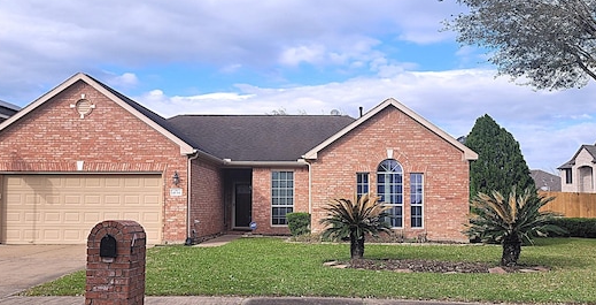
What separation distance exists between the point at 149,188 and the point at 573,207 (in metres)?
19.2

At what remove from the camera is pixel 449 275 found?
1201cm

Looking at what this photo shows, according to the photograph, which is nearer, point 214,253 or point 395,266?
point 395,266

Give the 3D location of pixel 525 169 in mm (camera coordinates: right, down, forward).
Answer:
(9561, 725, 25411)

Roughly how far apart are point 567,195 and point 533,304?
20616 mm

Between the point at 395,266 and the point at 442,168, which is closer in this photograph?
the point at 395,266

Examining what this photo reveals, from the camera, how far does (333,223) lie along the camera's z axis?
14.1 meters

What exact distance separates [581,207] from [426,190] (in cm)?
1108

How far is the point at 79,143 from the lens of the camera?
19.8 meters

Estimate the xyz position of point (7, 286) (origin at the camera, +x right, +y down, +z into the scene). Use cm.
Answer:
(-523, 240, 1109)

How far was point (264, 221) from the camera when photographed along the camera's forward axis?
23.7 meters

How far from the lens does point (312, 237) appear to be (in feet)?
67.4

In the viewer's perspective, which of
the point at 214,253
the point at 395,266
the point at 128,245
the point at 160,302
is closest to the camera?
the point at 128,245

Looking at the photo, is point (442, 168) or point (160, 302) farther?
point (442, 168)

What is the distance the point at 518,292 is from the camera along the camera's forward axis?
32.4ft

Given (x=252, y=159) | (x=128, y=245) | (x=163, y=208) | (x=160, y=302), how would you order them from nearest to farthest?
1. (x=128, y=245)
2. (x=160, y=302)
3. (x=163, y=208)
4. (x=252, y=159)

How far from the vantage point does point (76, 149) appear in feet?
64.9

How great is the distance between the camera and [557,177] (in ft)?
248

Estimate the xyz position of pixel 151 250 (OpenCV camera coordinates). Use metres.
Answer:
(-4.14, 2.75, 17.27)

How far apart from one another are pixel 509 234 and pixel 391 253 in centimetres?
389

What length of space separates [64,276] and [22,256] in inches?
202

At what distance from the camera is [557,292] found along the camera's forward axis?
391 inches

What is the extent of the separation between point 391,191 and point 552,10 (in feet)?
25.7
